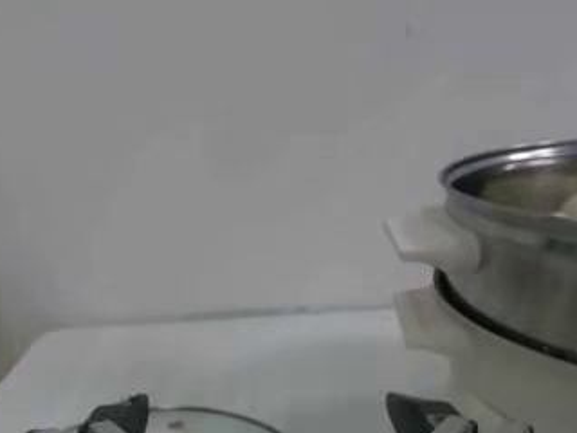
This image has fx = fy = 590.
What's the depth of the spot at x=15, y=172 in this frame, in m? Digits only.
0.691
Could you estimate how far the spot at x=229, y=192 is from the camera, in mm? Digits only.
712
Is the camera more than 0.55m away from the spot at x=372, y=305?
yes
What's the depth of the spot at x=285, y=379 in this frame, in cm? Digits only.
59.0
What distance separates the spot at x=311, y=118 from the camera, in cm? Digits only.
69.5
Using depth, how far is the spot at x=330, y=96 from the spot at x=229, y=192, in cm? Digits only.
16.0
